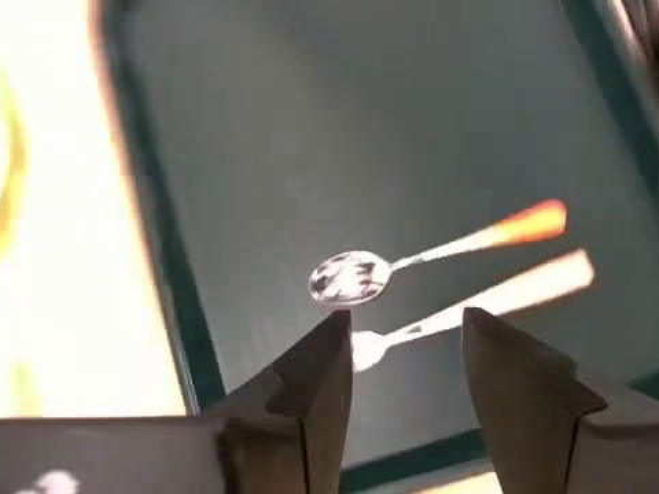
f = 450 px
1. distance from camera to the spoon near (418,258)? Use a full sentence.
The spoon near (418,258) sits 12.1 inches from the camera.
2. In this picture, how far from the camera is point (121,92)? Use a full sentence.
Point (121,92) appears at a camera distance of 14.8 inches.
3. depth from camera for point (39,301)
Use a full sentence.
Looking through the camera, point (39,301) is about 15.1 inches away.
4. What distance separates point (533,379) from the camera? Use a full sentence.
The estimated depth of point (533,379) from the camera is 2.6 inches.
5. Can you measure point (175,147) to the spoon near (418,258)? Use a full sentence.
In the real scene, point (175,147) and the spoon near (418,258) are separated by 8.5 inches, point to point.
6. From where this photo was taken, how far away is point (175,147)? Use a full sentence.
From the viewpoint of this photo, point (175,147) is 14.5 inches away.
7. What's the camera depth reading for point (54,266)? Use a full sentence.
The depth at point (54,266) is 15.1 inches.
